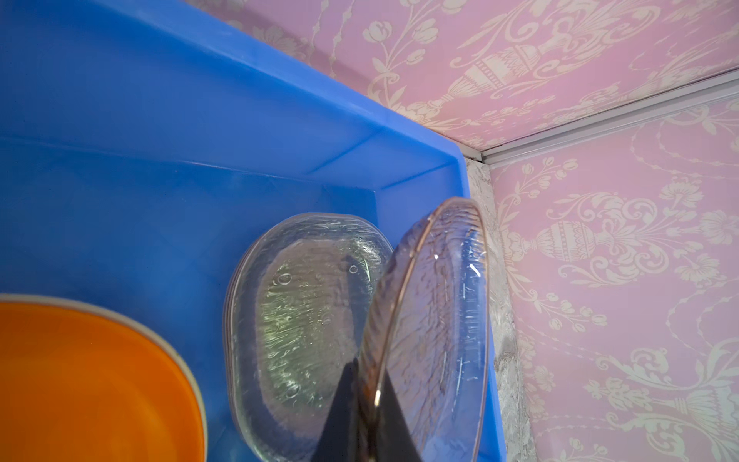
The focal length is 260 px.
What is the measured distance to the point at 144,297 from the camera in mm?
132

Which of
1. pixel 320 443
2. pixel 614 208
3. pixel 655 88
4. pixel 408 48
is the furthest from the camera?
pixel 614 208

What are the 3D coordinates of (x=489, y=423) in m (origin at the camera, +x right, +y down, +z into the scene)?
(0.094, 0.140, 0.197)

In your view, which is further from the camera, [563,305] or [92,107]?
[563,305]

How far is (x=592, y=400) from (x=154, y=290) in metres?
0.76

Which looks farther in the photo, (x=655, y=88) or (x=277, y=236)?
(x=655, y=88)

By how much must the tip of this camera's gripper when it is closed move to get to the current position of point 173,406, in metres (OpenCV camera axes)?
(-0.090, 0.027, 0.025)

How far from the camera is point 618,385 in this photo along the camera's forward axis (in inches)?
19.66

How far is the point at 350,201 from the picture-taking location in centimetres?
24.6

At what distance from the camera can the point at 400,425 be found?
0.07 meters

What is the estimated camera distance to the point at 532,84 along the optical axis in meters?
0.34

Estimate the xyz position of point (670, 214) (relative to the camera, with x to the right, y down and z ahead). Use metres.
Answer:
(0.524, -0.020, 0.446)

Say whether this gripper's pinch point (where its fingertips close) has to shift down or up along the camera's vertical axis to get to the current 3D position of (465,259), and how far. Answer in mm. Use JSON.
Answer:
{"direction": "up", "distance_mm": 30}

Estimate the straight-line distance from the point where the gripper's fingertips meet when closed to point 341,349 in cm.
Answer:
11.6

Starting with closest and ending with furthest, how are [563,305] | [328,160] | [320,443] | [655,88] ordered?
[320,443] → [328,160] → [655,88] → [563,305]

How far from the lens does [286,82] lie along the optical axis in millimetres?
102

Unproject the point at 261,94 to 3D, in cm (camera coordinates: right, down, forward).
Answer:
(-4.3, -5.1, 10.7)

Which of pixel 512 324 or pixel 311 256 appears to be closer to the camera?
pixel 311 256

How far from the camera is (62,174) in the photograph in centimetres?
11.7

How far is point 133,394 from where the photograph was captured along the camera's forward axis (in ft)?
0.37

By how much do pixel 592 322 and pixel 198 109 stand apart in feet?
2.32

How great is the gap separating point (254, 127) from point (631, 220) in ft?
2.13

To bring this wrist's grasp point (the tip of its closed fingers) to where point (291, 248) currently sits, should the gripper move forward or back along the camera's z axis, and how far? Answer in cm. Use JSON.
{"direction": "forward", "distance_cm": 7.3}

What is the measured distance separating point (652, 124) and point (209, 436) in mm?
724

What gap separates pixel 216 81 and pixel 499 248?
57.7 centimetres

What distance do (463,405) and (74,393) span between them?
202mm

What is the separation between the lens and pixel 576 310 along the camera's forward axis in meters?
0.54
